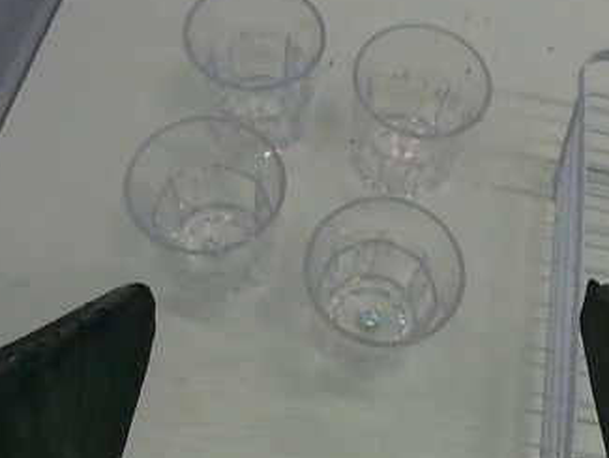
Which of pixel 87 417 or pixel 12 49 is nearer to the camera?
pixel 87 417

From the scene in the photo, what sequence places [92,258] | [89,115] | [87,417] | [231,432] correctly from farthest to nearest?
[89,115], [92,258], [231,432], [87,417]

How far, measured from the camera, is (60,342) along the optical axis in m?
0.114

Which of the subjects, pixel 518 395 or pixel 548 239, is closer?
pixel 518 395

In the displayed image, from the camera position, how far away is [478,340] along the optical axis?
445 millimetres

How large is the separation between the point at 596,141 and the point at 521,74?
0.251ft

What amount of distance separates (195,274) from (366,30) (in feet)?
0.745

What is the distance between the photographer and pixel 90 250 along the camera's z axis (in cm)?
46.9

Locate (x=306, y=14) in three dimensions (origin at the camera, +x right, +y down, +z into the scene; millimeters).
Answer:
(2, -135, 460)

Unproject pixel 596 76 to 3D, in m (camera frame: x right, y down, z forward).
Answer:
(0.224, -0.118, 0.535)

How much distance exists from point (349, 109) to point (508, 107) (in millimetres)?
118

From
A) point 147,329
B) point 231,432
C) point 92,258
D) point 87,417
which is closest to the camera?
point 87,417

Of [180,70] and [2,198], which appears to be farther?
[180,70]

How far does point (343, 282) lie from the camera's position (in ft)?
1.494

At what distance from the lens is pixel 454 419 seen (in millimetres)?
423

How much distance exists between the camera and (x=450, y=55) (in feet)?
1.472

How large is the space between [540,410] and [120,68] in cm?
36.2

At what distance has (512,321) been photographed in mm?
450

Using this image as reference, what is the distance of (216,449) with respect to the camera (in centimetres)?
41.7

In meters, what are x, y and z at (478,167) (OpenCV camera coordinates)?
(0.122, -0.043, 0.499)

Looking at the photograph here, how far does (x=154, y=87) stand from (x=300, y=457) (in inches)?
10.62

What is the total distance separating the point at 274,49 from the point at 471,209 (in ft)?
0.560

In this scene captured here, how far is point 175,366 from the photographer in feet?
1.433
